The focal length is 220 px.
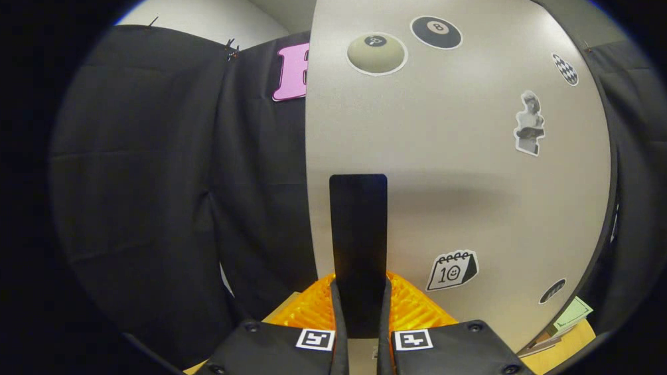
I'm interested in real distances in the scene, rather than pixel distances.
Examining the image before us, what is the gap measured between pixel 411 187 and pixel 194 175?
1069mm

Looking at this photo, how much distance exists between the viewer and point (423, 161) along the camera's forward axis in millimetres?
140

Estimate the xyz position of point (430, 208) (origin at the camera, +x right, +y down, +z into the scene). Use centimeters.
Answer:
(7.1, 1.8, 14.3)

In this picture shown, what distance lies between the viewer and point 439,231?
145 mm

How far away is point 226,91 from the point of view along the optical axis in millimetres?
841

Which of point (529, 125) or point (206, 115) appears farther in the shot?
point (206, 115)

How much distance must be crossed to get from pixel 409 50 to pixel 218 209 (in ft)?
3.215

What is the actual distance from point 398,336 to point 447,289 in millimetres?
125

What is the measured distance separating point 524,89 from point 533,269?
21.1cm

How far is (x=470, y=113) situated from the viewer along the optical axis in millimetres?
132

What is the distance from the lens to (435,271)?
0.151 meters

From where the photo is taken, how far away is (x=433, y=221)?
0.144m

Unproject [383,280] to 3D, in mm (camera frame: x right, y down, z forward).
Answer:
(29, 65, 117)

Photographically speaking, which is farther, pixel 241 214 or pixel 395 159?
pixel 241 214

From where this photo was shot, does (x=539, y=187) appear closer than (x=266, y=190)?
Yes

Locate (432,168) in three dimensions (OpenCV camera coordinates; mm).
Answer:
(70, -16, 139)

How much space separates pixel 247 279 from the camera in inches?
35.09

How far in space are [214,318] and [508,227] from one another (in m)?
1.199

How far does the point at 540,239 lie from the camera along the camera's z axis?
0.129 meters

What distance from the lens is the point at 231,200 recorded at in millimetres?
858

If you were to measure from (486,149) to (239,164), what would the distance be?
0.870m
